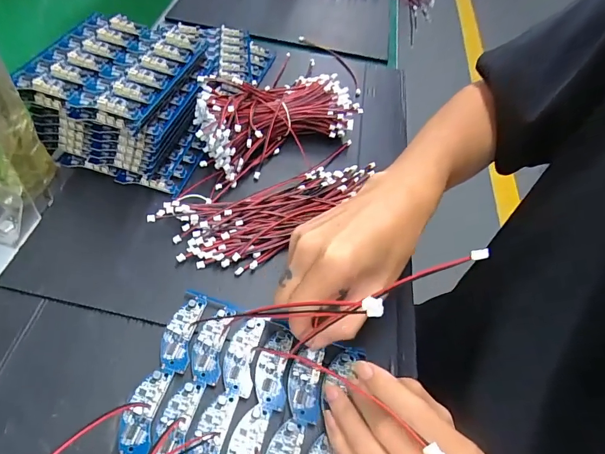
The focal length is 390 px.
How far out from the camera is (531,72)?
1.158 feet

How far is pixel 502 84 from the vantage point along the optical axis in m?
0.383

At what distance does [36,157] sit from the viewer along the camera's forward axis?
0.328 meters

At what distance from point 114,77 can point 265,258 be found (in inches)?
8.84

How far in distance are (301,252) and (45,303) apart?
0.222 metres

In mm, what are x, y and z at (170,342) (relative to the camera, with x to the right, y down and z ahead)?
(-105, 92, 287)

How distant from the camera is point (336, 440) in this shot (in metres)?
0.256

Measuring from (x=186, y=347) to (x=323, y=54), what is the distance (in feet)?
1.721

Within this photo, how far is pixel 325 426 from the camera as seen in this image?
26.8 centimetres

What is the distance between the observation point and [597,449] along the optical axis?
10.65 inches

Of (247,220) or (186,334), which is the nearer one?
(186,334)

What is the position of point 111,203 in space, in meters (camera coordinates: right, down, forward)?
(-0.200, -0.024, 0.381)

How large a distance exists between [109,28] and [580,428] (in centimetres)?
54.2

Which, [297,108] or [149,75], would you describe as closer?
[149,75]

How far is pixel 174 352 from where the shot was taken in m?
0.284

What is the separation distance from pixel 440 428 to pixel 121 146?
1.162 feet

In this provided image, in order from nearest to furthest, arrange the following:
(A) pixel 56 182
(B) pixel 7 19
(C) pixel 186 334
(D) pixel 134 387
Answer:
(D) pixel 134 387, (C) pixel 186 334, (A) pixel 56 182, (B) pixel 7 19

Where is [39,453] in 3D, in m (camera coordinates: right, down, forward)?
(-0.177, 0.153, 0.223)

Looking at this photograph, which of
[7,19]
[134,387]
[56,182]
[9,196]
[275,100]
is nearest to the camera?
[134,387]

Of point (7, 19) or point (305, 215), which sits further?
point (7, 19)

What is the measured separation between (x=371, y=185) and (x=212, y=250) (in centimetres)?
15.2

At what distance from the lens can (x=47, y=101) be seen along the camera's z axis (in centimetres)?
33.8

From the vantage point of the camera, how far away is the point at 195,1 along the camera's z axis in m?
0.717
